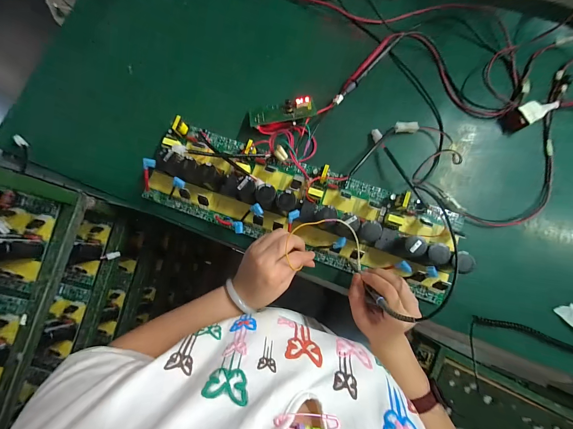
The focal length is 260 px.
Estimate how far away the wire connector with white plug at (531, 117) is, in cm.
41.0
